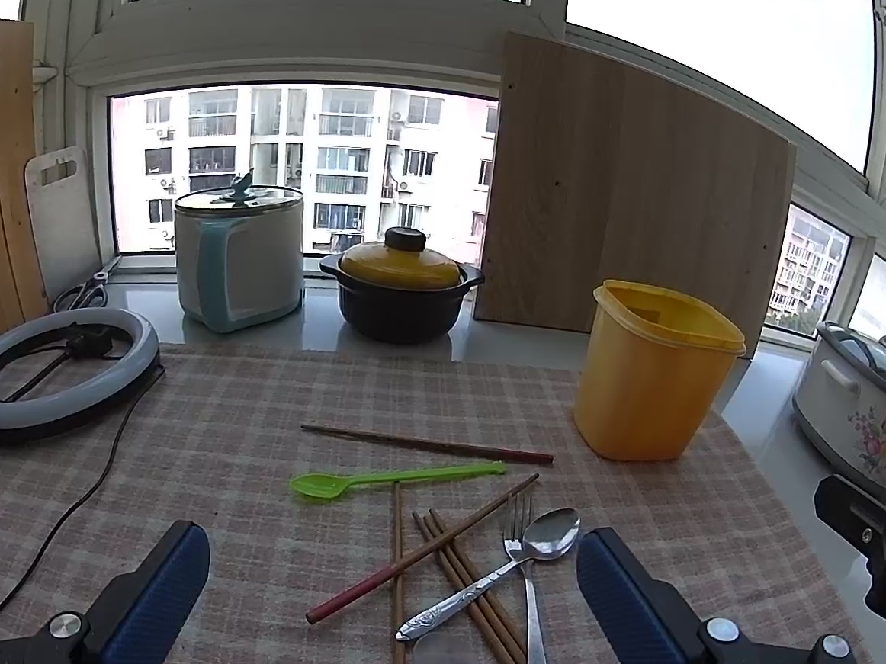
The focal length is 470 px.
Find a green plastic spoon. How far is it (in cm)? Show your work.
Location: (319, 486)
Edges: (292, 488), (477, 476)
Apparent size = sqrt((477 - 292)^2 + (488 - 476)^2) = 185 px
Real size ≈ 14.8 cm
Distance = focal length * real size / apparent size = 470 * 14.8 / 185 = 37.6 cm
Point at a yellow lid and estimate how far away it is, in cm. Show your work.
Location: (399, 262)
Edges: (343, 253), (453, 261)
Apparent size = sqrt((453 - 343)^2 + (261 - 253)^2) = 110 px
Real size ≈ 13.2 cm
Distance = focal length * real size / apparent size = 470 * 13.2 / 110 = 56.4 cm
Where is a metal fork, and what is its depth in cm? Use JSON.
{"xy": [518, 514], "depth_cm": 34.6}
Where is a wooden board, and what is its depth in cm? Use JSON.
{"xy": [624, 173], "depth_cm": 54.2}
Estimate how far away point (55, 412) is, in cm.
34.1
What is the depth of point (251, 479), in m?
0.350
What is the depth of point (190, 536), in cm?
9.7
